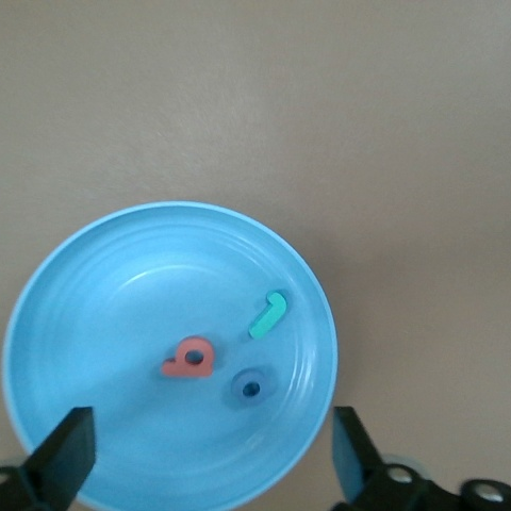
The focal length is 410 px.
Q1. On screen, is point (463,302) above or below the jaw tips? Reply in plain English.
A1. Point (463,302) appears above the jaw tips in the picture.

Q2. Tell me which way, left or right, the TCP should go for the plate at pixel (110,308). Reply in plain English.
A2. Relative to the end effector, the plate falls on the left.

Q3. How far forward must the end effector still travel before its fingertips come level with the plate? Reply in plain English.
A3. In the gripper's forward direction, the gap from the tips to the plate measures 3.8 inches.

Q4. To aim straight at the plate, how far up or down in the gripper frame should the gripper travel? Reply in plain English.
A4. In the end effector frame, the vertical misalignment between the approach axis and the plate is 0.9 inches up.

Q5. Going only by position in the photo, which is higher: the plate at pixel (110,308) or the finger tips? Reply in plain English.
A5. In the photo, the plate at pixel (110,308) appears higher than the finger tips.

